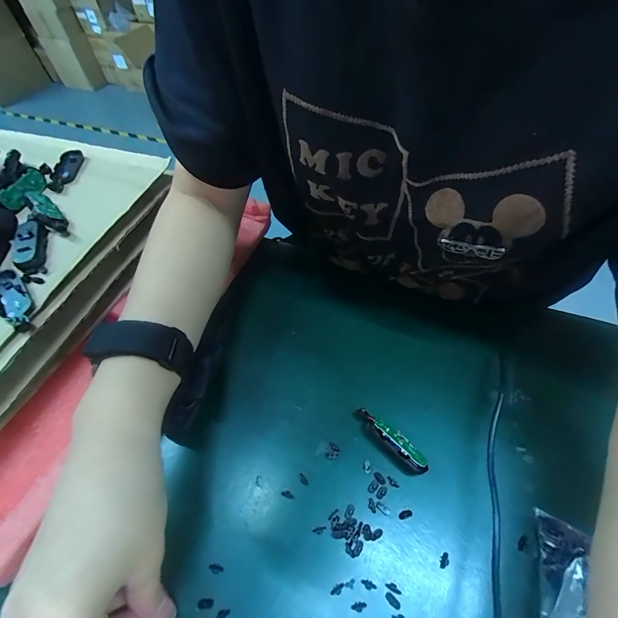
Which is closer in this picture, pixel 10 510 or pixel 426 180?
pixel 426 180

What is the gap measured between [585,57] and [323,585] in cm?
28.3

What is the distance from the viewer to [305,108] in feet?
0.600

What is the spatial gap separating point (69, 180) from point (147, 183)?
0.076m

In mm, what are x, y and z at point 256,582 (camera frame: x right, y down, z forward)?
(-32, 163, 192)

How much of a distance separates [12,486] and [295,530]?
0.187 metres

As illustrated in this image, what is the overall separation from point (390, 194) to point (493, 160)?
2.66 inches

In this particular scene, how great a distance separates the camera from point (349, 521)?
0.682 feet

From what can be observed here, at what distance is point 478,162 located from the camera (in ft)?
0.529

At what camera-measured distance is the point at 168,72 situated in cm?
22.1

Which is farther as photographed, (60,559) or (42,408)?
(42,408)

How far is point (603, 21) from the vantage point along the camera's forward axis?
0.115m

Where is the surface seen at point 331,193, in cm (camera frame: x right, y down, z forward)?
(1.6, -8.1, 22.7)

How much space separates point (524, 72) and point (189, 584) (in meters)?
0.311

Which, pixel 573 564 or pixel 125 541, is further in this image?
pixel 573 564

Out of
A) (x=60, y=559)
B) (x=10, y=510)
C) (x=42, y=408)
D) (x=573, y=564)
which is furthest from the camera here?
(x=42, y=408)

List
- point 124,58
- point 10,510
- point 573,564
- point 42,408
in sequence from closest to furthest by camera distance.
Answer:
1. point 573,564
2. point 10,510
3. point 42,408
4. point 124,58

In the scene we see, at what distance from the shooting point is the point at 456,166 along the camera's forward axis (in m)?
0.169

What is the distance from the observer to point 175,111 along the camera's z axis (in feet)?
0.717

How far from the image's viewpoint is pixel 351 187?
0.694ft

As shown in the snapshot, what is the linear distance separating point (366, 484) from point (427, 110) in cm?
22.9

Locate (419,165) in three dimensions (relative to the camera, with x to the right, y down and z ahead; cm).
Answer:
(6.2, -8.0, 18.0)

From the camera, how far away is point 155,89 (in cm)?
23.4
